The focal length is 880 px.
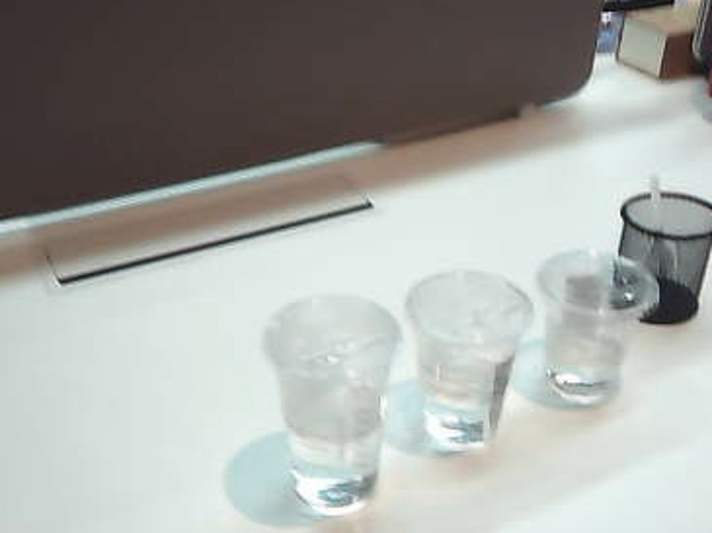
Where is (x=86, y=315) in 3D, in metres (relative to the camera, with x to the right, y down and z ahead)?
(-0.270, 0.049, 0.879)

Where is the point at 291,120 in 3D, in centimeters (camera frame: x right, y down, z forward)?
(-8.0, -18.1, 110.7)

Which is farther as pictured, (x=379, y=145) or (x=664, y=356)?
(x=379, y=145)

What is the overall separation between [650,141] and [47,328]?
0.815m

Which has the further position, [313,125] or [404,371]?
[313,125]

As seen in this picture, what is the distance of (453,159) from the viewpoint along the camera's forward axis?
1173 millimetres

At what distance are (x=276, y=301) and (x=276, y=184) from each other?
0.852 ft

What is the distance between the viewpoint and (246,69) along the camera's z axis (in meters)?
1.043

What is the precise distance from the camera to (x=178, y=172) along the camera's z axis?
3.527 ft

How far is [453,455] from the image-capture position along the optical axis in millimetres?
708

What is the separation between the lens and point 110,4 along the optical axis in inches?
36.73

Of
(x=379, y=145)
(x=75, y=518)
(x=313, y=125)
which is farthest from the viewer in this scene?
(x=379, y=145)

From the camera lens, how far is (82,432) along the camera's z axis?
73.2 centimetres

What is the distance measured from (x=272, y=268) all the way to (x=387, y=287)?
0.128 metres

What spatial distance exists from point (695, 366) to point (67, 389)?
0.565 m

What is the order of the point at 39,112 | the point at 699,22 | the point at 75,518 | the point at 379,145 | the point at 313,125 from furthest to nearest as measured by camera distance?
the point at 699,22, the point at 379,145, the point at 313,125, the point at 39,112, the point at 75,518

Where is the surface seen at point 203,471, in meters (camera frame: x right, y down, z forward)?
(-0.121, 0.163, 0.693)

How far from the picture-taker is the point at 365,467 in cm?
64.0

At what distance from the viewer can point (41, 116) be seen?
37.76 inches

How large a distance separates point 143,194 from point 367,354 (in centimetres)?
59.3

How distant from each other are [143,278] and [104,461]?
0.900ft

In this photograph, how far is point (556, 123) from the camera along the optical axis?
1269 mm

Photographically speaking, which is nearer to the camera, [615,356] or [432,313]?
[432,313]
